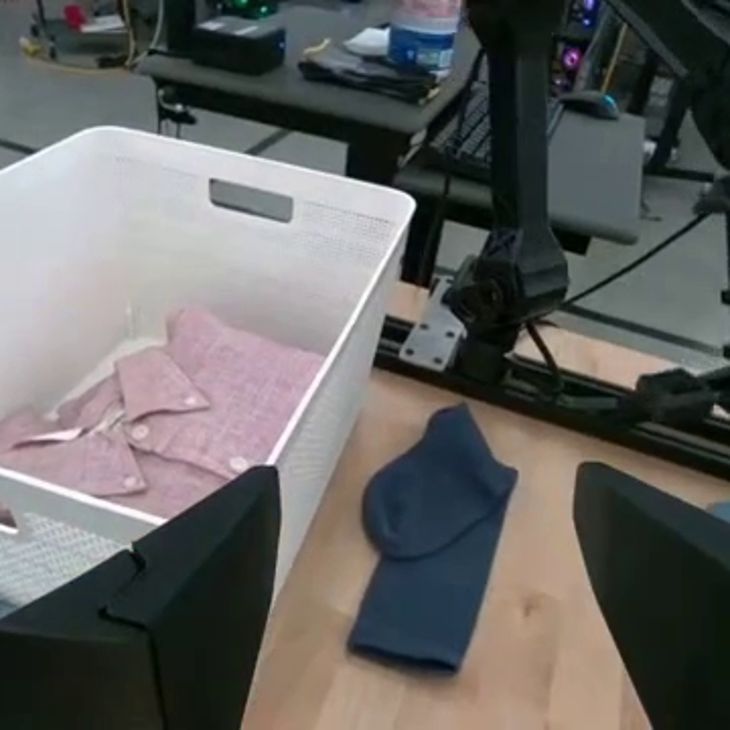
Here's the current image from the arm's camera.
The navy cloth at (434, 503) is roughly 0.11 m across.
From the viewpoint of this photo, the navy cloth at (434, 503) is 0.56 m away.
